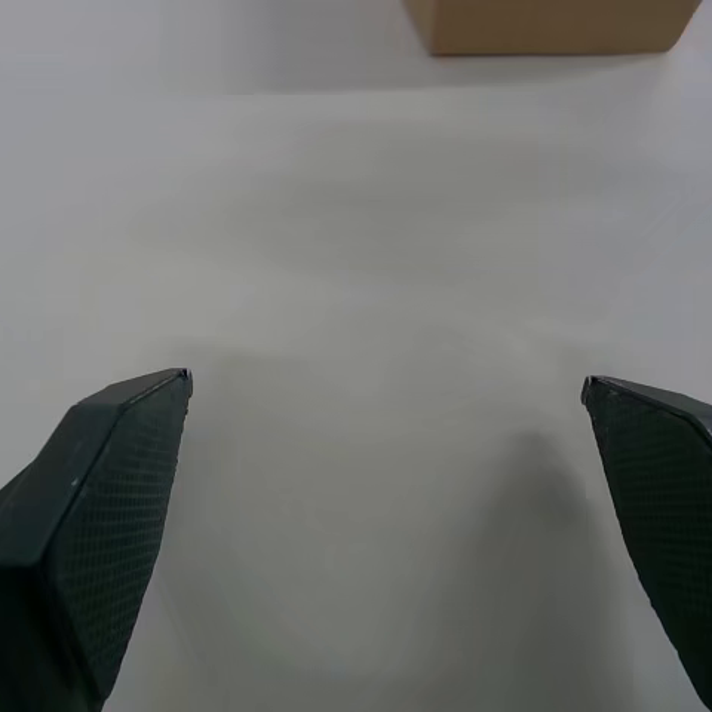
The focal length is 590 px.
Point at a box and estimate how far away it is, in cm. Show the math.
Pixel: (453, 25)
Opposite edges: (417, 27), (684, 27)
Size in pixels = 684 − 417 = 267 px
True size ≈ 8.8 cm
Depth = focal length × true size / size in pixels = 590 × 8.8 / 267 = 19.4 cm
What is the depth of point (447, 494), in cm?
10.4
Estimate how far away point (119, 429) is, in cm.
7.1
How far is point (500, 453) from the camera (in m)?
0.109
